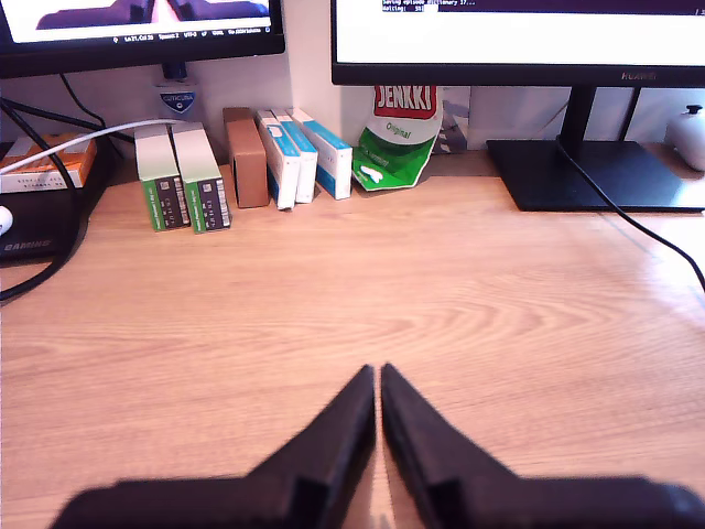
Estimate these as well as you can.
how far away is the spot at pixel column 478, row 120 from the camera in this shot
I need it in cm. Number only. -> 62
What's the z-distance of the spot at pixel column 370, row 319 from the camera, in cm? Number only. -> 35
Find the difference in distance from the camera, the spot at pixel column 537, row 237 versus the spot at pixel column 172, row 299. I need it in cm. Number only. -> 8
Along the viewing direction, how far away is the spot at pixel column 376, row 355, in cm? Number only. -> 32
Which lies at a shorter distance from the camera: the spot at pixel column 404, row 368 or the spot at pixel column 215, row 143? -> spot at pixel column 404, row 368
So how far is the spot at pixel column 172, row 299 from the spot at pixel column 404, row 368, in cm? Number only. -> 18
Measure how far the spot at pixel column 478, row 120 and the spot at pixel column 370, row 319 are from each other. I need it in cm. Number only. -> 37
